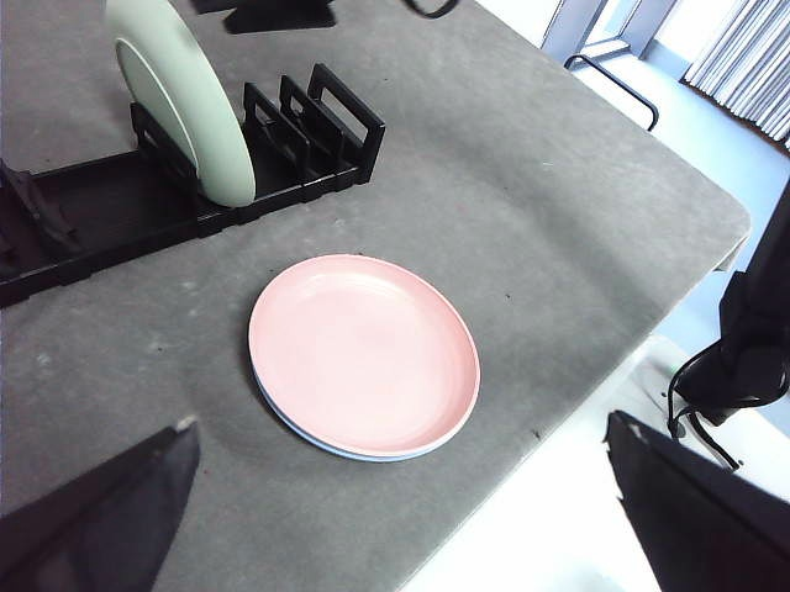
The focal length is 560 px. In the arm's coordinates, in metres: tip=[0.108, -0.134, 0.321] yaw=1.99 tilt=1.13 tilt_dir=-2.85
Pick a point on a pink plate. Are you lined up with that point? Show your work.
Pink plate: pixel (365, 353)
Going straight down, the gripper lands: below the image
Gap right in the image ≈ 0.040 m
Gap up in the image ≈ 0.239 m
Image right, in the arm's axes = (cos(yaw), sin(yaw)) = (cos(1.99), sin(1.99)) = (-0.407, 0.913)
Image up, in the arm's axes = (-sin(yaw), cos(yaw)) = (-0.913, -0.407)
Move = gap right * image right + gap up * image up = 0.040 * (-0.407, 0.913) + 0.239 * (-0.913, -0.407) = (-0.234, -0.061) m
Goal = tip + move = (0.108, -0.134) + (-0.234, -0.061) = (-0.126, -0.195) m
Length of the move = sqrt((-0.234)^2 + (-0.061)^2) = 0.242 m
Lined up (within 0.02 m)? 0.242 >= 0.02, so no
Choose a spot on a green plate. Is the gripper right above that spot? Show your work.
Green plate: pixel (178, 99)
Going straight down, the gripper lands: below the image
Gap right in the image ≈ -0.134 m
Gap up in the image ≈ 0.325 m
Image right, in the arm's axes = (cos(yaw), sin(yaw)) = (cos(1.99), sin(1.99)) = (-0.407, 0.913)
Image up, in the arm's axes = (-sin(yaw), cos(yaw)) = (-0.913, -0.407)
Move = gap right * image right + gap up * image up = -0.134 * (-0.407, 0.913) + 0.325 * (-0.913, -0.407) = (-0.242, -0.255) m
Goal = tip + move = (0.108, -0.134) + (-0.242, -0.255) = (-0.134, -0.389) m
Length of the move = sqrt((-0.242)^2 + (-0.255)^2) = 0.352 m
Lined up (within 0.02 m)? 0.352 >= 0.02, so no
